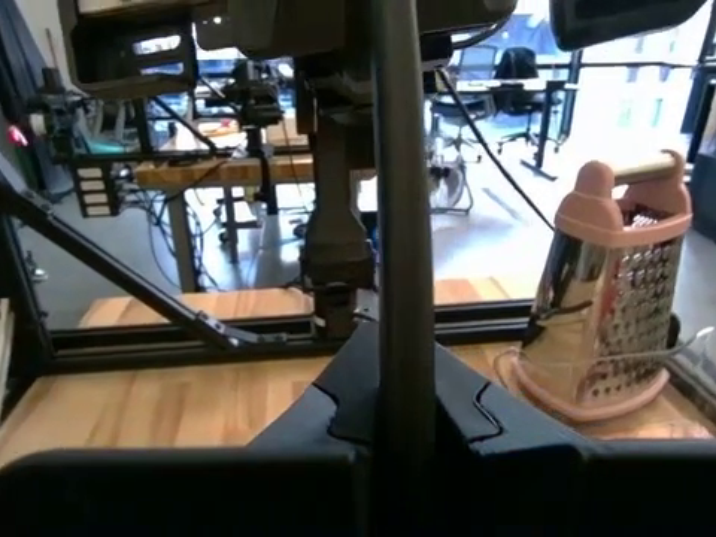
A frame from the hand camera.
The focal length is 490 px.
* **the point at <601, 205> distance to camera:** 40.7 cm
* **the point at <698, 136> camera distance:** 350.9 cm
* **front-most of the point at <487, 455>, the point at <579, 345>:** the point at <487, 455>
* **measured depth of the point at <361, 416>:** 6.5 cm
